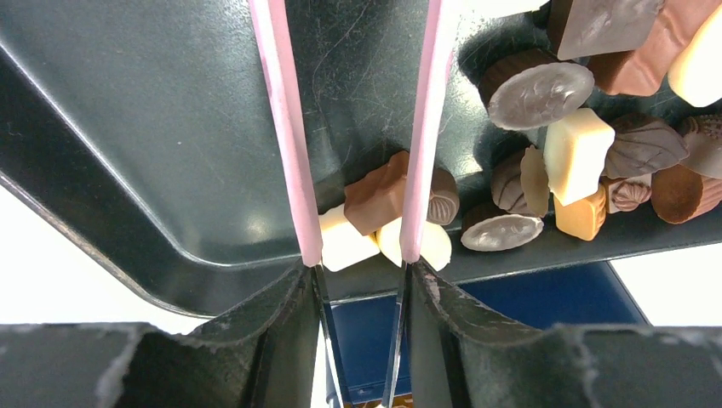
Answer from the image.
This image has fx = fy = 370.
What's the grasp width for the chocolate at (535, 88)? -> 3.2cm, roughly.
